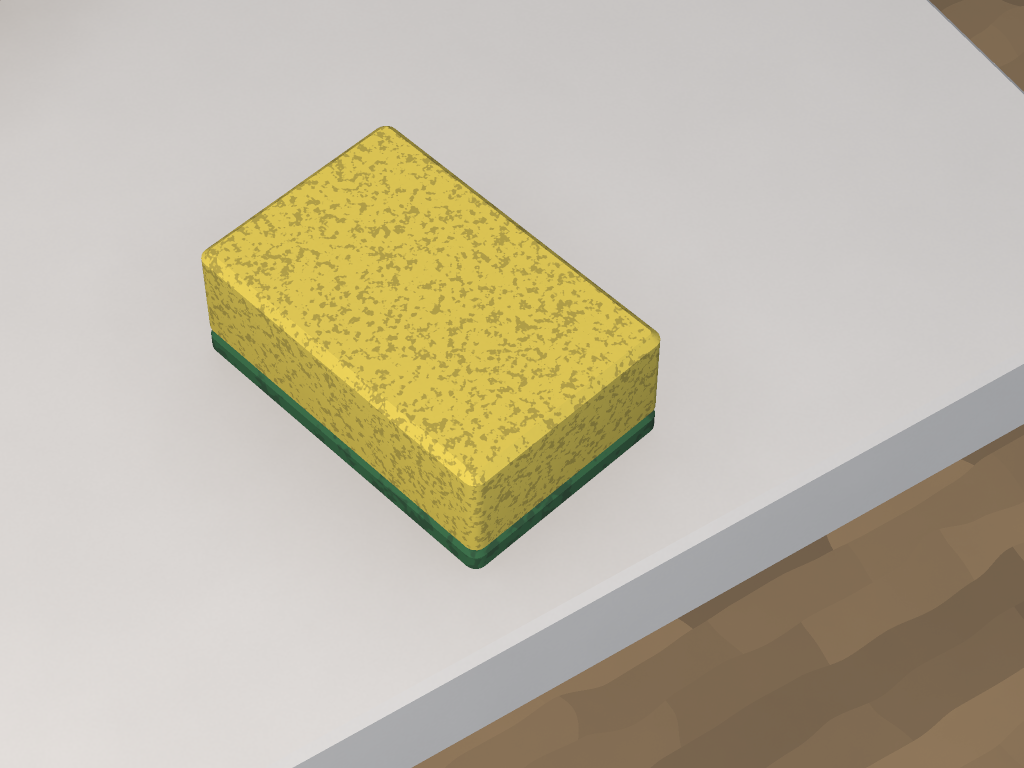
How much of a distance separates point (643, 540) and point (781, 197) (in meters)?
0.102

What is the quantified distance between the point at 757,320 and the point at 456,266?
0.075m

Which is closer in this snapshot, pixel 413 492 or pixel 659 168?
pixel 413 492

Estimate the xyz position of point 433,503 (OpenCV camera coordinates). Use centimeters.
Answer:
(-1.6, 2.5, 58.5)

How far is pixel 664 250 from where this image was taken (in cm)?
64.4

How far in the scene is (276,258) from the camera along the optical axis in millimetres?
600

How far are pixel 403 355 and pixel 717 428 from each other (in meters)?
0.075

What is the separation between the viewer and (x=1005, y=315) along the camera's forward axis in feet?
2.077

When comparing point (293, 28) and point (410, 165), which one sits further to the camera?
point (293, 28)

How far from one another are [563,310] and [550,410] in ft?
0.086

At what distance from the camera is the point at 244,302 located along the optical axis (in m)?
0.597

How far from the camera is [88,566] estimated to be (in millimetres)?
592

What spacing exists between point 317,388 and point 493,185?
85 millimetres

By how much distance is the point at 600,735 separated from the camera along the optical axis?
1.325m

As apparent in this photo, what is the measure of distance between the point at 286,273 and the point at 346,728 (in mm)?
98

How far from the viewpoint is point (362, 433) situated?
1.939 feet

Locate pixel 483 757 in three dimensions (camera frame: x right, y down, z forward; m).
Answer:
(-0.013, 0.174, 1.318)

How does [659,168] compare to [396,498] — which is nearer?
[396,498]

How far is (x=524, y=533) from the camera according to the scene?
23.45 inches

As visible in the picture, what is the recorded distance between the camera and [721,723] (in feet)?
4.361

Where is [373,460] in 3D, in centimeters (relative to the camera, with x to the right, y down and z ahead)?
(-2.9, 1.6, 59.5)
